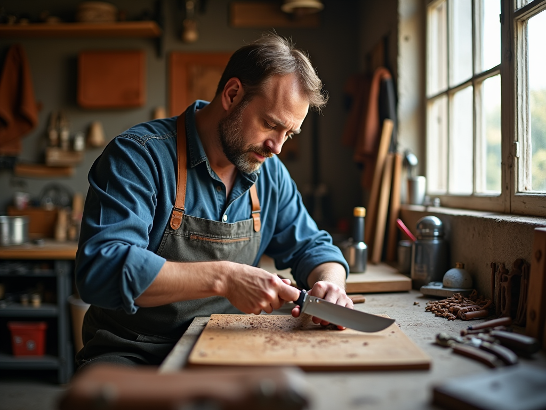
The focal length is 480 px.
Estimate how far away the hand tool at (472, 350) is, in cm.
113.7
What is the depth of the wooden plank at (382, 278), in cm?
200.0
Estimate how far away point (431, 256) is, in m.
2.000
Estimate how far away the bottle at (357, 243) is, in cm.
224.4
